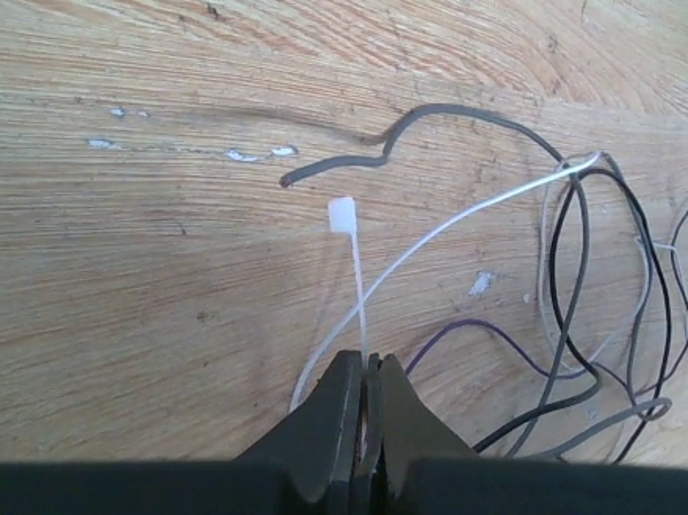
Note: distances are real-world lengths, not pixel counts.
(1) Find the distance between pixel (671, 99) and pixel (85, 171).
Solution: Approximately 0.385 m.
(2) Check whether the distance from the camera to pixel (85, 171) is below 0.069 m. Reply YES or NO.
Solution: NO
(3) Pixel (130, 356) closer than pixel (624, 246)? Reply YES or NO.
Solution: YES
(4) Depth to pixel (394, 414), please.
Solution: I'd estimate 0.098 m.
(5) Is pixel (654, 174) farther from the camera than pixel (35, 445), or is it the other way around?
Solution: Looks like pixel (654, 174).
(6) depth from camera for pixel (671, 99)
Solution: Estimated at 0.401 m.
